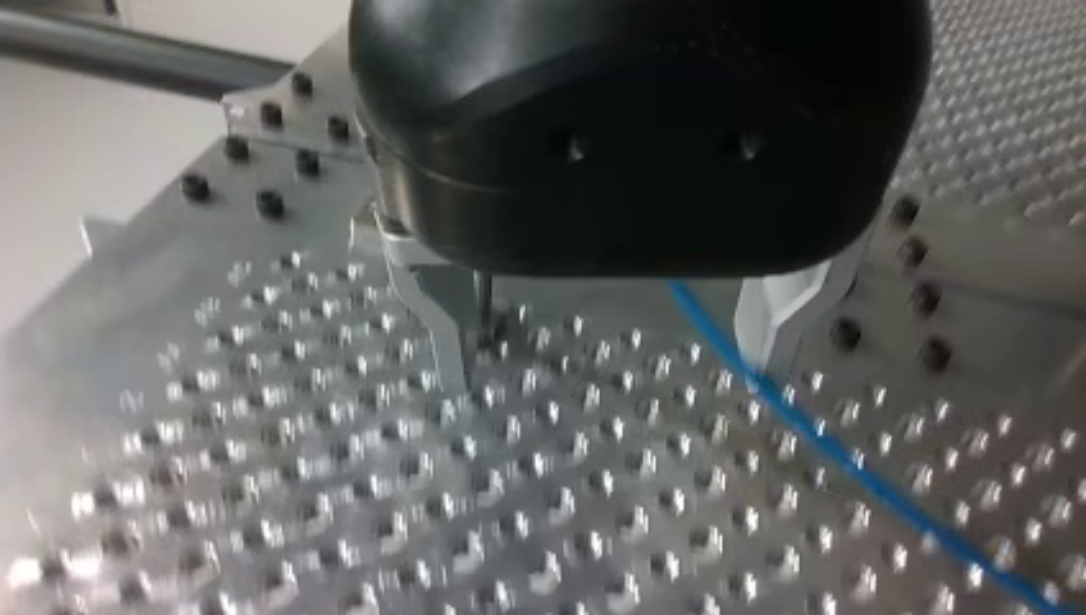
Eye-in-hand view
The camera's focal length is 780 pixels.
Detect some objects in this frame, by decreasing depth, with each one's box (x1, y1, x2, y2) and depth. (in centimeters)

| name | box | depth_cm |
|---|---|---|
| black metal tube | [0, 8, 292, 100] | 43.5 |
| black bolt | [292, 72, 315, 97] | 35.9 |
| black bolt | [259, 100, 284, 128] | 33.6 |
| black bolt | [328, 115, 351, 141] | 33.4 |
| black bolt | [889, 195, 920, 228] | 33.3 |
| black bolt | [295, 149, 320, 177] | 31.5 |
| black bolt | [223, 136, 251, 161] | 31.5 |
| black bolt | [896, 238, 927, 269] | 31.2 |
| black bolt | [179, 174, 210, 202] | 29.3 |
| black bolt | [909, 282, 943, 318] | 29.2 |
| black bolt | [256, 190, 287, 220] | 29.1 |
| black bolt | [830, 318, 863, 351] | 27.0 |
| black bolt | [920, 338, 953, 374] | 26.9 |
| black bolt | [166, 505, 192, 530] | 20.0 |
| black bolt | [318, 546, 341, 569] | 19.5 |
| black bolt | [41, 556, 67, 582] | 18.6 |

